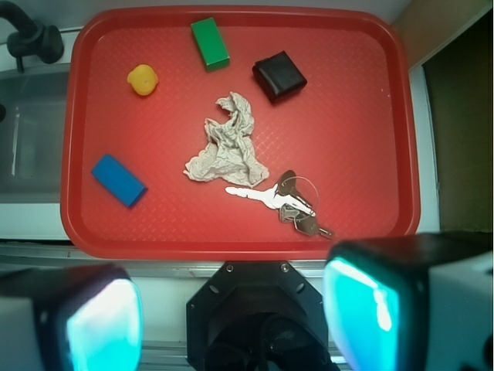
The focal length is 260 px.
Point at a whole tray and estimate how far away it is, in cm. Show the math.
Location: (400, 116)
Endpoints: (65, 133), (414, 133)
Span in pixels = 414 - 65 = 349 px
Real span: about 39.9 cm
Depth = focal length * real span / span in pixels = 260 * 39.9 / 349 = 29.7 cm
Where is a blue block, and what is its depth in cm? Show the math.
Location: (117, 180)
Endpoints: (98, 162), (138, 199)
Span in pixels = sqrt((138 - 98)^2 + (199 - 162)^2) = 54 px
Real span: about 6.1 cm
Depth = focal length * real span / span in pixels = 260 * 6.1 / 54 = 29.4 cm
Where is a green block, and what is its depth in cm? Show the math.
Location: (210, 42)
Endpoints: (198, 49), (222, 39)
Span in pixels = sqrt((222 - 198)^2 + (49 - 39)^2) = 26 px
Real span: about 3.1 cm
Depth = focal length * real span / span in pixels = 260 * 3.1 / 26 = 31.0 cm
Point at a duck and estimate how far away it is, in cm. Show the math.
Location: (143, 79)
Endpoints: (134, 69), (153, 90)
Span in pixels = sqrt((153 - 134)^2 + (90 - 69)^2) = 28 px
Real span: about 2.9 cm
Depth = focal length * real span / span in pixels = 260 * 2.9 / 28 = 26.9 cm
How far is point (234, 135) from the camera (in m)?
0.27
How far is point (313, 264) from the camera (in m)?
0.29
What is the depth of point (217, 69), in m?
0.30
